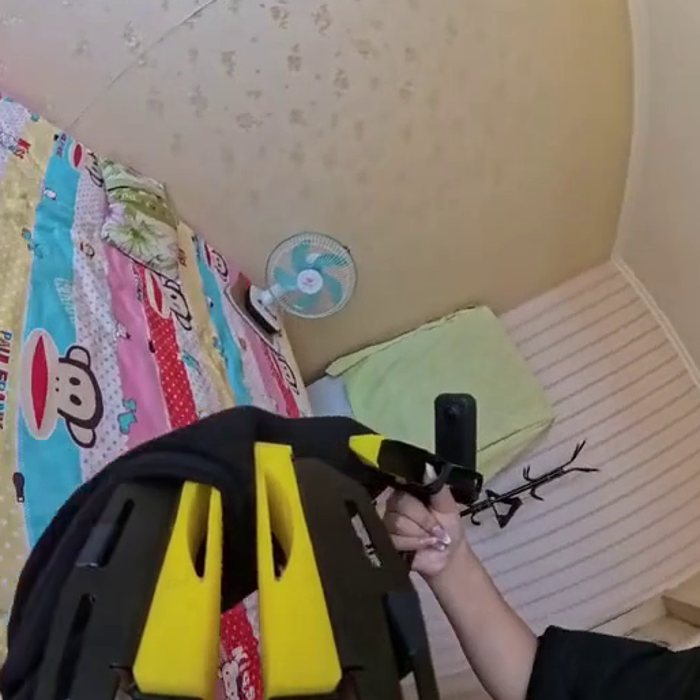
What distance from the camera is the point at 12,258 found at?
500 millimetres

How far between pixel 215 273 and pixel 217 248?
0.531 feet

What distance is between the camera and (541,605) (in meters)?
1.808

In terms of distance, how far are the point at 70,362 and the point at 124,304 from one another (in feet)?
0.877

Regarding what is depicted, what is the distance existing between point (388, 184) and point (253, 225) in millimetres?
550

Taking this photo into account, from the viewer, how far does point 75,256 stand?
670 millimetres

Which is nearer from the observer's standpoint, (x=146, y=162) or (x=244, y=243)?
(x=146, y=162)

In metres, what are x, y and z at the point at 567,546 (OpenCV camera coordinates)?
(1.311, 1.000, 1.893)

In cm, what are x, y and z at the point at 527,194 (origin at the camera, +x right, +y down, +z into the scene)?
(88.2, -78.0, 179.5)

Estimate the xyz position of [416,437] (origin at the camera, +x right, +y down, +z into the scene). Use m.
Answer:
(0.352, 0.439, 1.988)

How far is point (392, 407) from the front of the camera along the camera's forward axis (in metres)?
2.082

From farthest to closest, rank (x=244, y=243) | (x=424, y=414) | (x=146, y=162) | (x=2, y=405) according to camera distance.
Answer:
1. (x=424, y=414)
2. (x=244, y=243)
3. (x=146, y=162)
4. (x=2, y=405)

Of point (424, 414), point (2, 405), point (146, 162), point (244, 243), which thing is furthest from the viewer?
point (424, 414)

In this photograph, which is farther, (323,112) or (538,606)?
(538,606)

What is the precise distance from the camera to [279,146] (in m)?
1.238

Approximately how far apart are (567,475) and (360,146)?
6.423 feet

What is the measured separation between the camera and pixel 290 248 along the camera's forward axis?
4.524 feet

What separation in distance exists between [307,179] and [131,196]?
639 millimetres

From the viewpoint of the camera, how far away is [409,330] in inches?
90.69

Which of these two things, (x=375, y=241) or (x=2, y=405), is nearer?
(x=2, y=405)

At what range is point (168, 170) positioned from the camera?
1.123 metres

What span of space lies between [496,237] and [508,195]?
25.2cm

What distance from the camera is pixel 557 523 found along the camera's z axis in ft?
6.398
